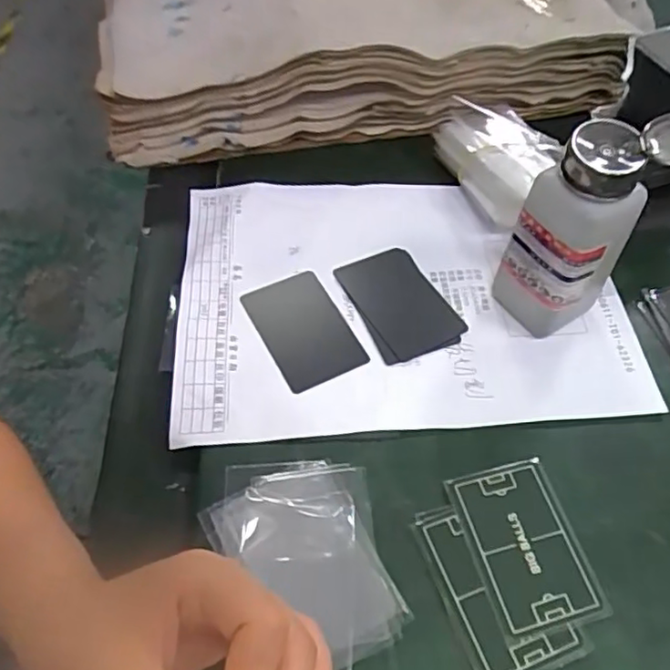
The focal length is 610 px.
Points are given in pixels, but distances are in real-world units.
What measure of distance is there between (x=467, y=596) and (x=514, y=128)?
335 millimetres

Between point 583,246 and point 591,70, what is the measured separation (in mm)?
256

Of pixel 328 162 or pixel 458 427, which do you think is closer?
pixel 458 427

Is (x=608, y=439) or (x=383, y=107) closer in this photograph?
(x=608, y=439)

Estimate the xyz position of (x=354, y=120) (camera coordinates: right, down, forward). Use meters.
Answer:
(0.017, -0.172, 0.500)

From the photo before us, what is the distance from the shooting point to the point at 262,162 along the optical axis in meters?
0.504

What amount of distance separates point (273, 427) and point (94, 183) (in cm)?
149.9

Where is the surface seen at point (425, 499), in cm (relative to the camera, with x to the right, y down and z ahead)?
(5.0, 9.1, 32.6)

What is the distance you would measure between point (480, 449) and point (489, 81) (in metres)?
0.315

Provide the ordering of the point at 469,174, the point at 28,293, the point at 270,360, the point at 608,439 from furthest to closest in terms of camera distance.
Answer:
1. the point at 28,293
2. the point at 469,174
3. the point at 270,360
4. the point at 608,439

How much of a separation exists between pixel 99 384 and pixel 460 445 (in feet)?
3.678

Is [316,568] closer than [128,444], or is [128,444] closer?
[316,568]

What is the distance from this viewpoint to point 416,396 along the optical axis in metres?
0.364

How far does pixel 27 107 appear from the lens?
5.963ft

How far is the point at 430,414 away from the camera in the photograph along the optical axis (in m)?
0.357

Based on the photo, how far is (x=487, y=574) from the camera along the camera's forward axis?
301mm

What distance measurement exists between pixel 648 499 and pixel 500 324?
0.140m

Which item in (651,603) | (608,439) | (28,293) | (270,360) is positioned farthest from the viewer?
(28,293)

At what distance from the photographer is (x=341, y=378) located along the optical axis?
1.229 ft

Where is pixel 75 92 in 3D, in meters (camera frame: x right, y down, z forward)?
(-0.717, -0.670, 1.773)

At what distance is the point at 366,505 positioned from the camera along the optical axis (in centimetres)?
32.3

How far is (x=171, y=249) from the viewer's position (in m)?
0.463

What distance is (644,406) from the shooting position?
14.13 inches
